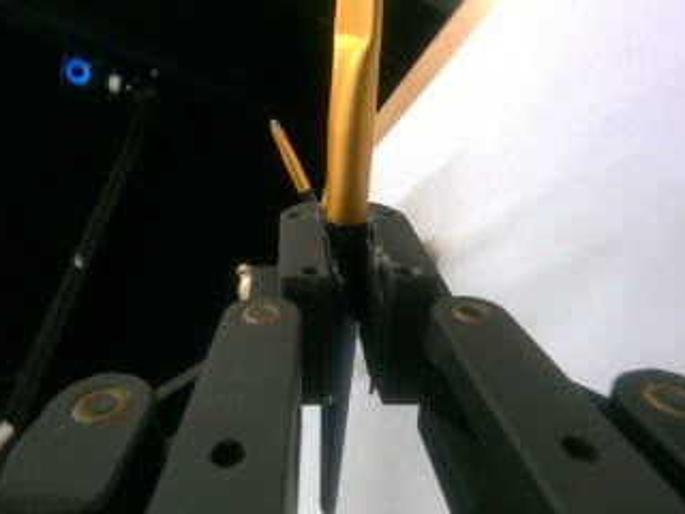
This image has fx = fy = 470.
Find the difference in distance from the camera, the point at (61, 341) versus the gold ferrule near (352, 106). Give it in centimetres. A rough figure will do. Answer: 67
Find the distance between the point at (311, 219) and the gold ferrule near (352, 106). Give it in centimetres. A rough figure will do. Answer: 3
depth from camera for the point at (469, 330)
Give it in centimetres. A rough figure will do. Answer: 7
Depth-wise, the point at (135, 395) or the point at (478, 106): which comes first? Answer: point at (135, 395)
